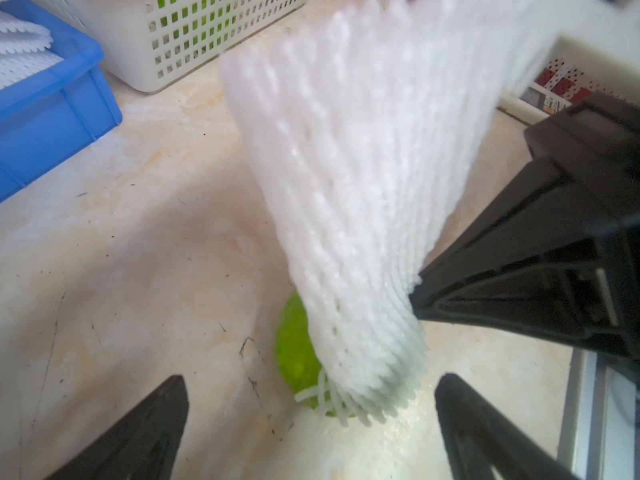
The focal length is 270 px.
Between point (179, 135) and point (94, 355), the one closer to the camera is point (94, 355).
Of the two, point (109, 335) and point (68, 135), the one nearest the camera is point (109, 335).
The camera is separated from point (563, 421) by 0.189 metres.
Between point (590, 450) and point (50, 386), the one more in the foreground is point (50, 386).
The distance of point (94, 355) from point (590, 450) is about 0.317 metres.
